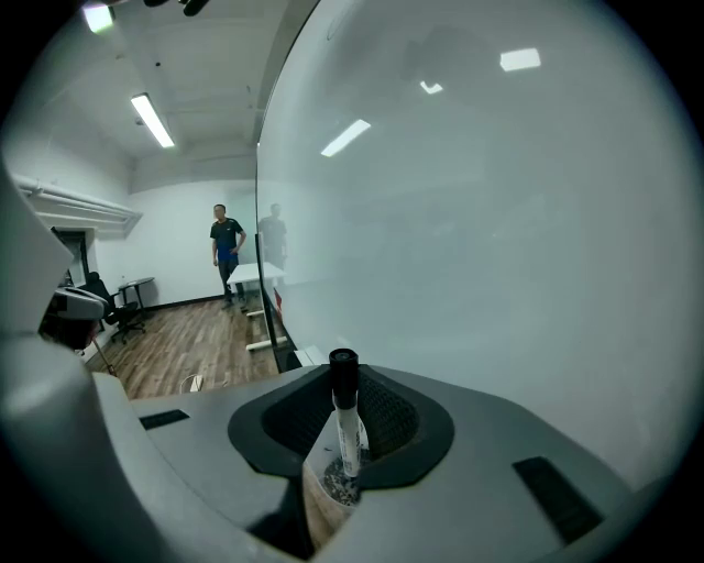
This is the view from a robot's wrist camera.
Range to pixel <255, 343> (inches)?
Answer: 61.2 inches
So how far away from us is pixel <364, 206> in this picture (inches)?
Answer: 4.0 inches
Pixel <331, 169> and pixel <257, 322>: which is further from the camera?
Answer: Pixel <257, 322>
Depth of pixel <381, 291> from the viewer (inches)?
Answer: 4.1 inches
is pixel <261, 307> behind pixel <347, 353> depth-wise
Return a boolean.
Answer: True
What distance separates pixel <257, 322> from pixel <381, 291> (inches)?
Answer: 95.4 inches
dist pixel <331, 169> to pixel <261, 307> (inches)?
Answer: 110.2 inches
